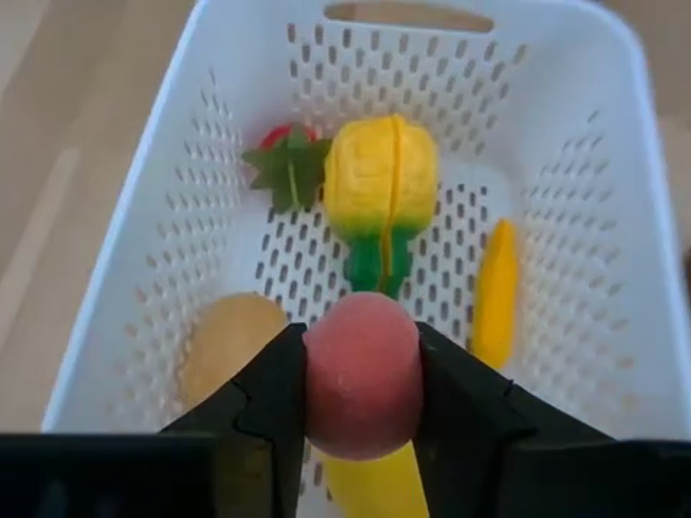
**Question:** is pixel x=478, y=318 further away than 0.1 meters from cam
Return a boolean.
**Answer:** True

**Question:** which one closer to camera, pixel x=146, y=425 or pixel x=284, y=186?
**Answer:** Pixel x=146, y=425 is nearer the lens.

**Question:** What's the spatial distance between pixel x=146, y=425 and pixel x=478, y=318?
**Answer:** Roughly 0.131 meters in a straight line.

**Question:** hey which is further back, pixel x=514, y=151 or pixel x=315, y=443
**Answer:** The farther one is pixel x=514, y=151.

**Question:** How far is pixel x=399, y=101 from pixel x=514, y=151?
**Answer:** 0.059 meters or so.

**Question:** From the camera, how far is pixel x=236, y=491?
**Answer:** About 0.043 meters from the camera.

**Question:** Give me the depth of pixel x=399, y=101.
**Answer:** It's about 0.204 meters away.

